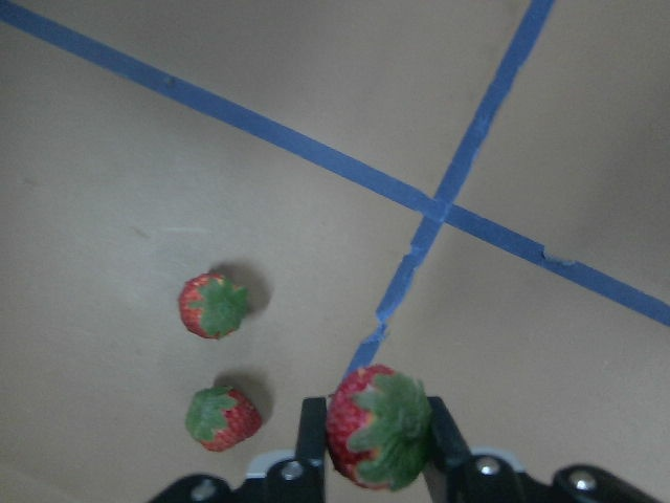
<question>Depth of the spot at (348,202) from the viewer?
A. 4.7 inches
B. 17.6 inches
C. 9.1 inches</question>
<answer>C</answer>
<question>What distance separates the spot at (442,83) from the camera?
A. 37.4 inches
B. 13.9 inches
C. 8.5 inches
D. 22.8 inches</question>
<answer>C</answer>
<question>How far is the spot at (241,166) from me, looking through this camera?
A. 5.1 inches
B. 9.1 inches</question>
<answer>B</answer>
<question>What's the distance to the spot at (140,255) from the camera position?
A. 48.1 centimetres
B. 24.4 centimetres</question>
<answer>B</answer>
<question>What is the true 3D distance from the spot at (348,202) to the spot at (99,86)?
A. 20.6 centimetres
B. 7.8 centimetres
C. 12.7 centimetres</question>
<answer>C</answer>
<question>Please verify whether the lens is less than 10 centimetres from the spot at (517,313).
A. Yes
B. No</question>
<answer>B</answer>
